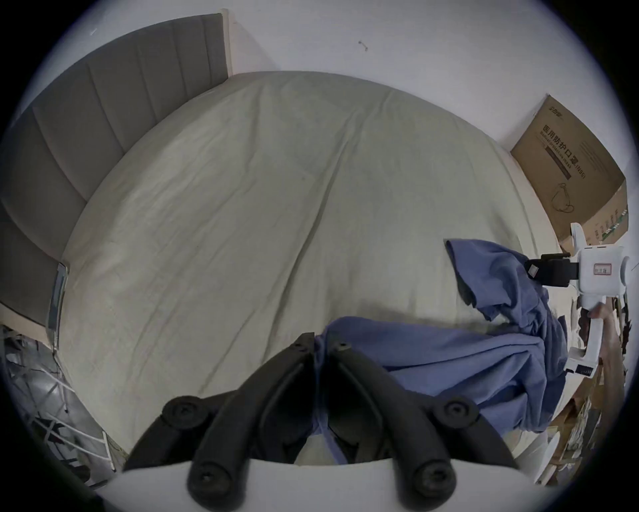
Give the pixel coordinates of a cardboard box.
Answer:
[570, 166]

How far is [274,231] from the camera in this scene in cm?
19.2

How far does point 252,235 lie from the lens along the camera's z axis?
18.7cm

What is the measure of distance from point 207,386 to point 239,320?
0.236 feet

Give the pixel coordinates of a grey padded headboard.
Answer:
(104, 114)

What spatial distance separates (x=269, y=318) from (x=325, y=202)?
0.139 meters

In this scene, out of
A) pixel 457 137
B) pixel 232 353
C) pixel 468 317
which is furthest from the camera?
pixel 457 137

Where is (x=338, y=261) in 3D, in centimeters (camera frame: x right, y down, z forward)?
(1.8, 0.5, 18.4)

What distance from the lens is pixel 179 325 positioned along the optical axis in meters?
0.142

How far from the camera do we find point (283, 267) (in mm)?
177

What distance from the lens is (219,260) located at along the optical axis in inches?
6.81

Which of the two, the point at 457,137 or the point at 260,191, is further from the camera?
the point at 457,137

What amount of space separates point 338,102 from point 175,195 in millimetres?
416

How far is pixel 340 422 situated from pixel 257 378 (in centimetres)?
5.5

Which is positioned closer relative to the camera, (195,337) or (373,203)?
(195,337)

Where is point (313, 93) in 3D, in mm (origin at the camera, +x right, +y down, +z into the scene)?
(-17, -443, 387)

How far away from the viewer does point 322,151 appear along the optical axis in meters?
0.257

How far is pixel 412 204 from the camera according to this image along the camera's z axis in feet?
0.753

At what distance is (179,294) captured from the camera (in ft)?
0.505
